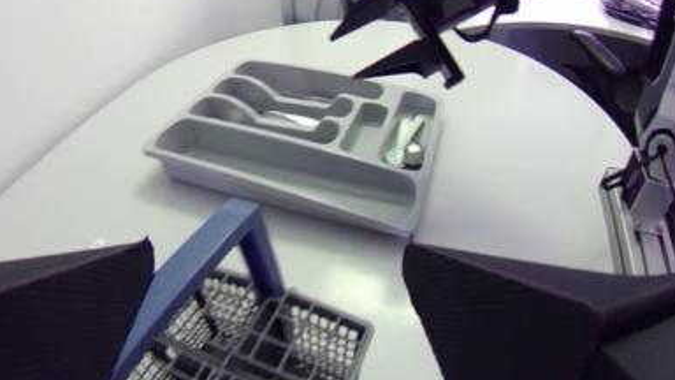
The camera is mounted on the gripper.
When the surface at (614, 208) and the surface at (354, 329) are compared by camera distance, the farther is the surface at (614, 208).
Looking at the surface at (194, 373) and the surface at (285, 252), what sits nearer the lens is the surface at (194, 373).
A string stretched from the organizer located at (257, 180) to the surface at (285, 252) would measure 9 cm.
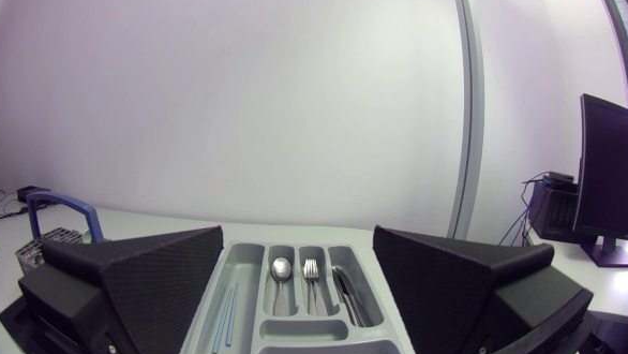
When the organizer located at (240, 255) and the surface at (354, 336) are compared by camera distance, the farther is the organizer located at (240, 255).
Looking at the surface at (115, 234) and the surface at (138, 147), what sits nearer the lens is the surface at (115, 234).
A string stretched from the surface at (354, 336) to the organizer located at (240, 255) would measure 33 cm.
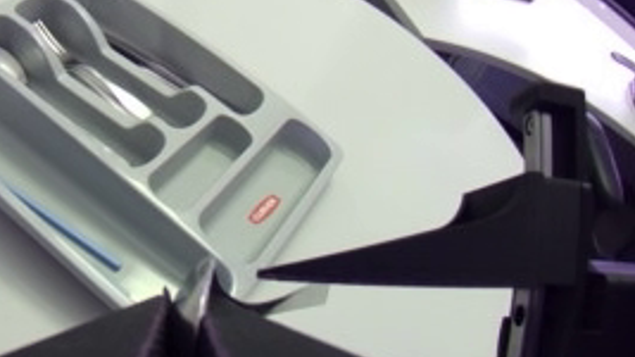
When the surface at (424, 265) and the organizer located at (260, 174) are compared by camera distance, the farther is the organizer located at (260, 174).
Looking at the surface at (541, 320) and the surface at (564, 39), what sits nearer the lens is the surface at (541, 320).
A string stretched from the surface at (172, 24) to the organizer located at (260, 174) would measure 19 cm.
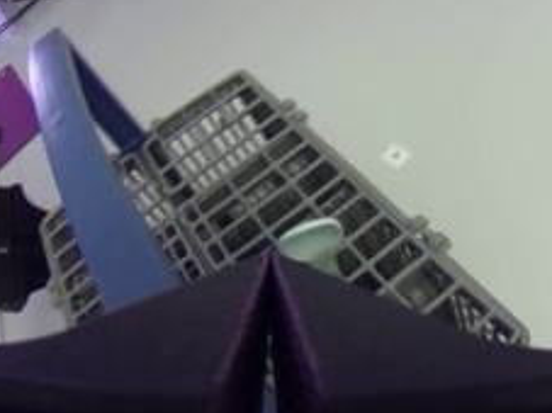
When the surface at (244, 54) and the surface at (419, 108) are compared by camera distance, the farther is the surface at (244, 54).
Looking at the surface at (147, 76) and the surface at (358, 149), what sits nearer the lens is the surface at (358, 149).
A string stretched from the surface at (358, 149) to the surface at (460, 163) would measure 8 cm.
